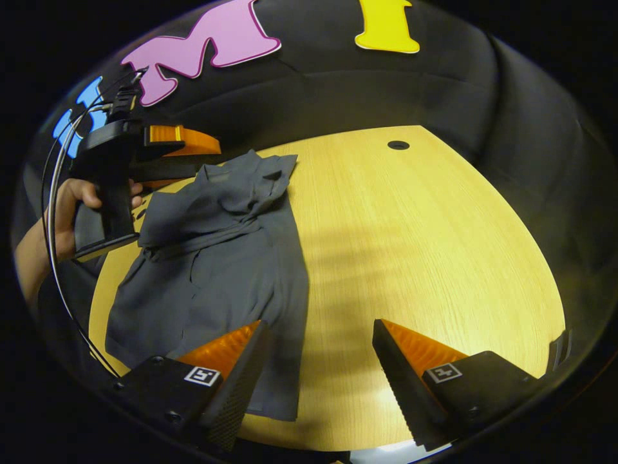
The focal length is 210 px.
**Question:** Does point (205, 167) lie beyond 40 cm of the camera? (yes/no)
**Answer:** yes

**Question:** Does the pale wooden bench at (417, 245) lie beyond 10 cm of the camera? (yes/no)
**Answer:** yes

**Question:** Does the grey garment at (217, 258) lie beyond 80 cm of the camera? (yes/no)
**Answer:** no

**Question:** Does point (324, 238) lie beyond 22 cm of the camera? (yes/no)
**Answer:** yes

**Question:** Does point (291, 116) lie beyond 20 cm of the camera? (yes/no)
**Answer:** yes

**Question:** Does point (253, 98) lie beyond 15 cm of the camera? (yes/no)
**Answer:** yes

